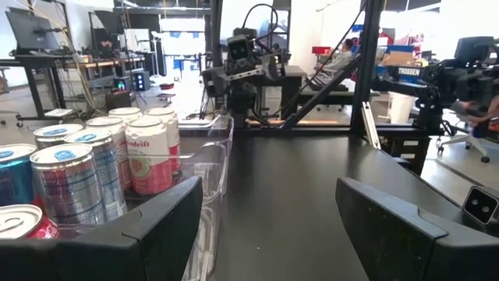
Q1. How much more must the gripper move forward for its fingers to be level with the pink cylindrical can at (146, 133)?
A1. It's 11 inches.

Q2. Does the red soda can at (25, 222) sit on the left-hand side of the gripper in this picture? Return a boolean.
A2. true

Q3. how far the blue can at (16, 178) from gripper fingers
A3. Looks like 10 inches.

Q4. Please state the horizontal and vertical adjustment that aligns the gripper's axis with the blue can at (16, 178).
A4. It's 9 inches left and 2 inches down.

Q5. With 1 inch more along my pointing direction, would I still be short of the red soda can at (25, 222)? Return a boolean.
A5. true

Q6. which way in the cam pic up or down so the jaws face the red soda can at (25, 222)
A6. In the picture, down.

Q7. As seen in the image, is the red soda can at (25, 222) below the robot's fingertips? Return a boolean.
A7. True.

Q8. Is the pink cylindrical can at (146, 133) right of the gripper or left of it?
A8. Left for the pink cylindrical can at (146, 133).

